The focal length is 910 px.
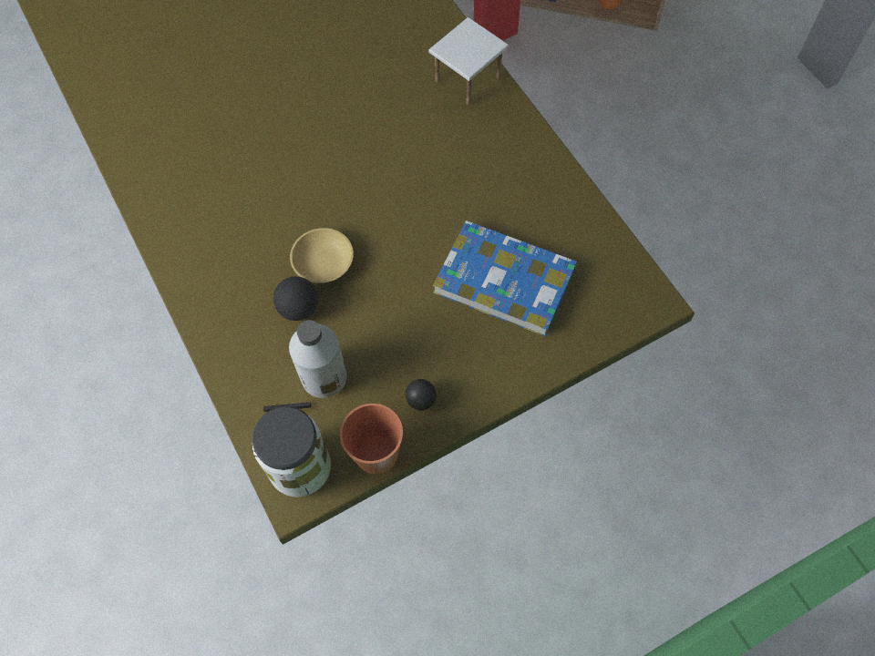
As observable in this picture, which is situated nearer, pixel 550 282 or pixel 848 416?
pixel 550 282

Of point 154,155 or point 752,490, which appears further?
point 752,490

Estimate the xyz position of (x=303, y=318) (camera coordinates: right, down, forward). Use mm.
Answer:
(-190, -14, 1287)

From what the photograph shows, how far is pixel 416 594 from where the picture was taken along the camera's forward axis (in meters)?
1.93

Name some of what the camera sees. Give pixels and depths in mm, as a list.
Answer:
- bottle (318,359): 1164 mm
- ball (420,394): 1218 mm

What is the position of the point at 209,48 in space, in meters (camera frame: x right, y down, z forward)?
(-0.387, -0.473, 1.542)

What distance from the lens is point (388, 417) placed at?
1176 mm

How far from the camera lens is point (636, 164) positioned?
94.48 inches

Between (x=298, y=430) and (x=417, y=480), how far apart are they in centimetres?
96.7

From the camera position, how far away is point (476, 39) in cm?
144.0

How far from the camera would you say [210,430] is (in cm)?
210.1

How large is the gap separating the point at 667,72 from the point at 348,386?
1675mm

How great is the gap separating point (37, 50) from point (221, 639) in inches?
69.06

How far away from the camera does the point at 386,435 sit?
1224mm

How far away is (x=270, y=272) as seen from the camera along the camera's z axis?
135.1 cm

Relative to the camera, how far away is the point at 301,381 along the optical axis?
124.8 centimetres

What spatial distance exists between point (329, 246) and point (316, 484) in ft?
1.22

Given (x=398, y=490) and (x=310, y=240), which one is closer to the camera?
(x=310, y=240)
